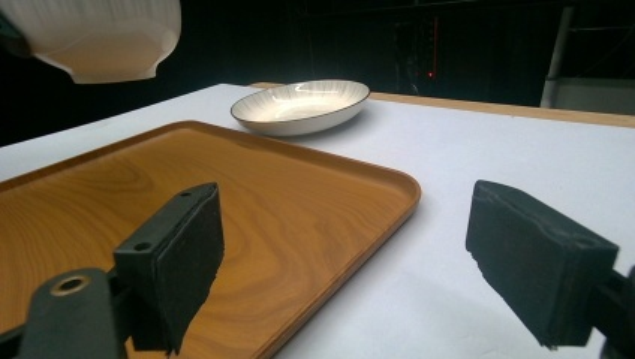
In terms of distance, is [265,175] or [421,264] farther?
[265,175]

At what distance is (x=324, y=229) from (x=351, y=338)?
81 mm

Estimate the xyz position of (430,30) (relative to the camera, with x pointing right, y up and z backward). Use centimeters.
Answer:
(50.0, 65.4, -142.5)

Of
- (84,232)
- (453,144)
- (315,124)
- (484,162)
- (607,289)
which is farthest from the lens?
(315,124)

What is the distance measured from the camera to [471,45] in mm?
1472

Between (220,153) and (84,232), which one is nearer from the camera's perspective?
(84,232)

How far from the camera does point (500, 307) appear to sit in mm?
157

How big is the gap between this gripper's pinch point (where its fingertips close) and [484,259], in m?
0.047

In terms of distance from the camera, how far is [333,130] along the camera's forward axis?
1.265ft

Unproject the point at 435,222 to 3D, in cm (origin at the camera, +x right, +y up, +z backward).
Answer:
(8.0, -2.9, -21.9)

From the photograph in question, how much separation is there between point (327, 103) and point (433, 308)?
0.348m

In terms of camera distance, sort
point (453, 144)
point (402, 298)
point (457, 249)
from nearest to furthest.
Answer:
point (402, 298) → point (457, 249) → point (453, 144)

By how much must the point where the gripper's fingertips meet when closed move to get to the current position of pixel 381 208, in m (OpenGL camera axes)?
(0.037, -0.015, -0.123)

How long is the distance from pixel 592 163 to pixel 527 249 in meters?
0.255

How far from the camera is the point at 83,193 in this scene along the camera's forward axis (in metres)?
0.315

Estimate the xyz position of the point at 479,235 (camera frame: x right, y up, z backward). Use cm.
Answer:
(4.6, -1.6, -9.2)

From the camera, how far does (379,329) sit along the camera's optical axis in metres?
0.154

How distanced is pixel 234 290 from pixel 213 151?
0.223 metres

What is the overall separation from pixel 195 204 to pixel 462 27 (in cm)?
166.1

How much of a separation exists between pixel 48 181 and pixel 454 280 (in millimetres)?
406

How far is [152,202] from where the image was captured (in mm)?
283

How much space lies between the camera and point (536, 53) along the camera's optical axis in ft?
4.796

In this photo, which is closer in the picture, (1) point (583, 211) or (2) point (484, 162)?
(1) point (583, 211)

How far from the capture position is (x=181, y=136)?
429 mm

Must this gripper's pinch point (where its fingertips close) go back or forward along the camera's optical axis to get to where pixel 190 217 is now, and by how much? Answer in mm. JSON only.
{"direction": "back", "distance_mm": 35}

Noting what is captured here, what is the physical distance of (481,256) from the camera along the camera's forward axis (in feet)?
0.299

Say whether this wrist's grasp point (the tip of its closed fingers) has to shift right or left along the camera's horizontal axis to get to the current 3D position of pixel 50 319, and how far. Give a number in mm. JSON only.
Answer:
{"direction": "left", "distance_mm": 51}
